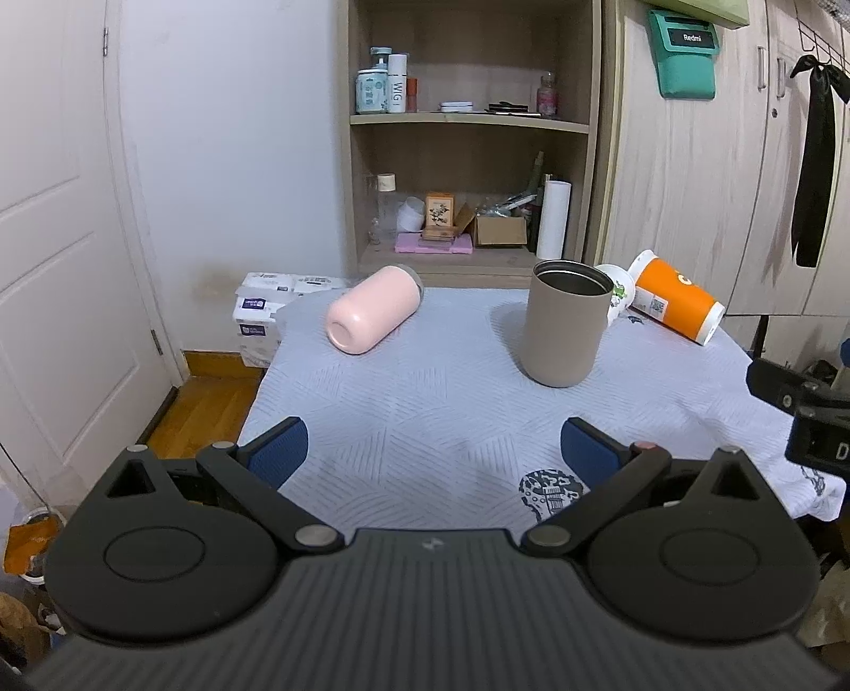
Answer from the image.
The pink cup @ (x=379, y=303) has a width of 5.9 cm.
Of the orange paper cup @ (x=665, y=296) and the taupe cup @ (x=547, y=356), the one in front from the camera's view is the taupe cup.
